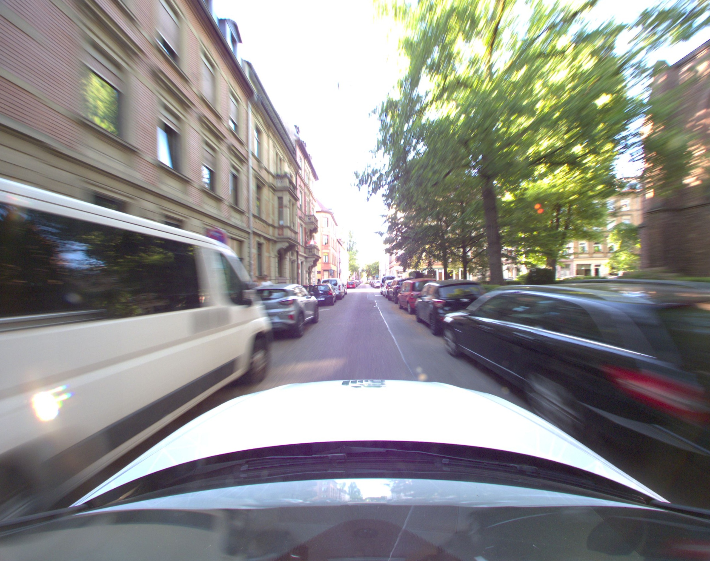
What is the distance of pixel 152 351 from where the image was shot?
218cm

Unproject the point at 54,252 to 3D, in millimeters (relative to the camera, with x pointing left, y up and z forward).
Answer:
(1808, 152, 1571)

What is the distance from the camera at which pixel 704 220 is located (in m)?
14.2

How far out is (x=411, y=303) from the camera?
1199cm

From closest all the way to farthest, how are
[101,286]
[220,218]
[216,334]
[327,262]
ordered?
[101,286] → [216,334] → [220,218] → [327,262]

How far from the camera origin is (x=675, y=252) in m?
15.1

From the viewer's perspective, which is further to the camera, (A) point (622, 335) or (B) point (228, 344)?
(B) point (228, 344)

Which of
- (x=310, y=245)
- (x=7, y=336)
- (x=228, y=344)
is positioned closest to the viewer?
(x=7, y=336)

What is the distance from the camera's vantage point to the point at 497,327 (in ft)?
11.7

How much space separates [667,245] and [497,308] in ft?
63.5

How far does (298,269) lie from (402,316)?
16.2m

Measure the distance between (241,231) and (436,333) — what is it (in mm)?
11067

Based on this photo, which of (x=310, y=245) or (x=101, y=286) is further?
(x=310, y=245)

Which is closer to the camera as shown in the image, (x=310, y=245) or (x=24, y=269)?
(x=24, y=269)

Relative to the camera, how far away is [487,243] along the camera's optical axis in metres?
14.8

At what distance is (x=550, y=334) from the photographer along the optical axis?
277 centimetres

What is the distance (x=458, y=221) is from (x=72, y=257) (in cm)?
1868

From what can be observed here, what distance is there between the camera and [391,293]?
62.6ft

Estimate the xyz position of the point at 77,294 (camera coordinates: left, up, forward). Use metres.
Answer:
(1.79, -0.09, 1.68)

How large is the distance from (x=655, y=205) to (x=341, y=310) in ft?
63.1

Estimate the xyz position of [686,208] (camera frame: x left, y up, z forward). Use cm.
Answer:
(-1834, 391, 1493)

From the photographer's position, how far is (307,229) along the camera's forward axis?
2900cm

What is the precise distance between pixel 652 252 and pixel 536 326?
19863mm
